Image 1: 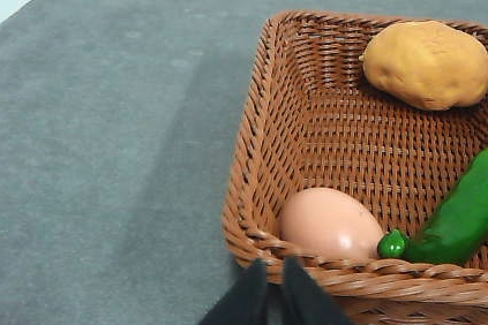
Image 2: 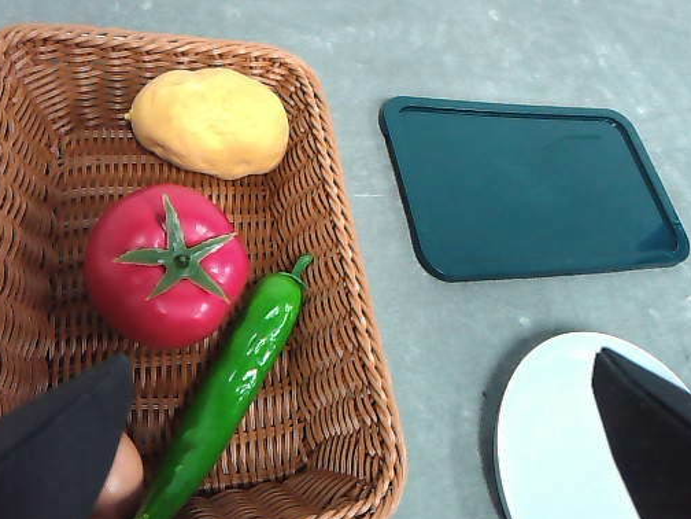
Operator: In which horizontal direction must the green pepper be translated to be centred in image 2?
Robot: Right
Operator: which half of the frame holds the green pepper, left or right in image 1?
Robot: Right
